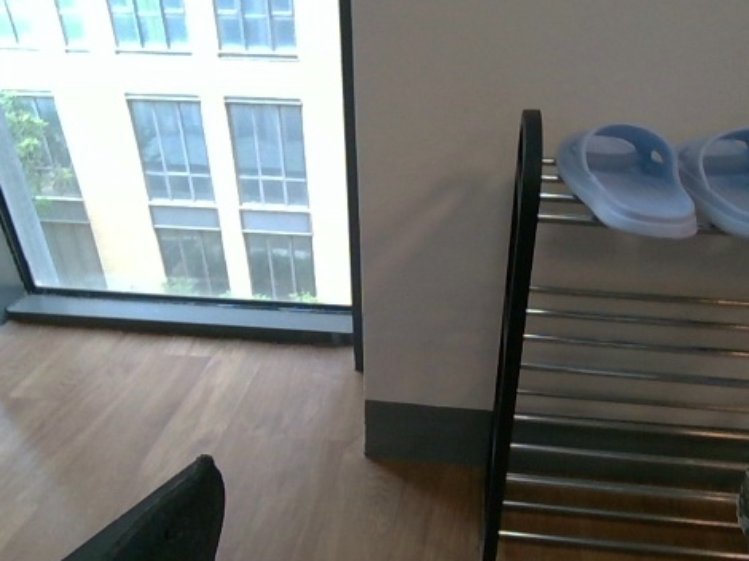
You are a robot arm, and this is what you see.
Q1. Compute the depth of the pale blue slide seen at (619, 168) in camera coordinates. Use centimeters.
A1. Its depth is about 59.3cm.

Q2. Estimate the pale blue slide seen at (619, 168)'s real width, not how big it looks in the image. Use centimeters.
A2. Somewhere near 8.8cm.

